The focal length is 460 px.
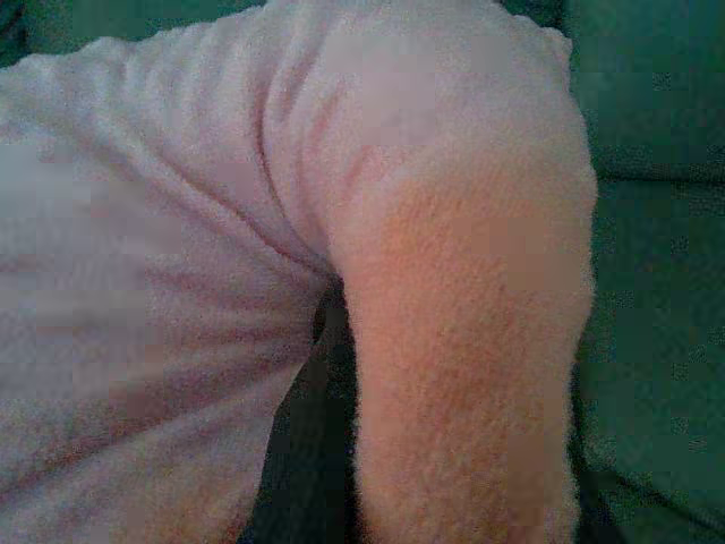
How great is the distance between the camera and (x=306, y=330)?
3.94 inches

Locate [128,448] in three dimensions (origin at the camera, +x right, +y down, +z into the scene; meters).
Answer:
(-0.040, 0.030, 0.079)

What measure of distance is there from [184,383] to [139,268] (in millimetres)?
25

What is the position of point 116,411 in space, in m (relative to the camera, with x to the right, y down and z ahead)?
(-0.043, 0.024, 0.080)

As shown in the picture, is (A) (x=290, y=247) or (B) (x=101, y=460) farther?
(A) (x=290, y=247)

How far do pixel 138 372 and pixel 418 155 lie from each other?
0.205 feet

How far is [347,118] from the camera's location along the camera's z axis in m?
0.08

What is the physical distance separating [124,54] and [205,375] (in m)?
0.09

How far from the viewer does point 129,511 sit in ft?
0.24

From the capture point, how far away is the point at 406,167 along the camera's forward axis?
6.4 cm

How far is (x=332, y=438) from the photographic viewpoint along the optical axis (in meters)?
0.06

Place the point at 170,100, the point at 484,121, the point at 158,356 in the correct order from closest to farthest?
the point at 484,121
the point at 158,356
the point at 170,100

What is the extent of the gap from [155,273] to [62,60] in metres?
0.08

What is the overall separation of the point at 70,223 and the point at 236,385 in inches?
1.89

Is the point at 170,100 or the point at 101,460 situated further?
the point at 170,100

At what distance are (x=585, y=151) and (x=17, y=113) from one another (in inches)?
5.03

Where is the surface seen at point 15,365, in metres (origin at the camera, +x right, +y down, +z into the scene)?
(-0.060, 0.016, 0.079)

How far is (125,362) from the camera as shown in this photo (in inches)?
3.30

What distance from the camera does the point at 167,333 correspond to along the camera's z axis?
8.9 cm

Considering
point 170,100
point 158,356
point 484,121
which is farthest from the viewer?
point 170,100

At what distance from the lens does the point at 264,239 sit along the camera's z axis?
0.10 meters

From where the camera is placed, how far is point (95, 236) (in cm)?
9.4

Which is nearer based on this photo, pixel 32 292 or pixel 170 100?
pixel 32 292
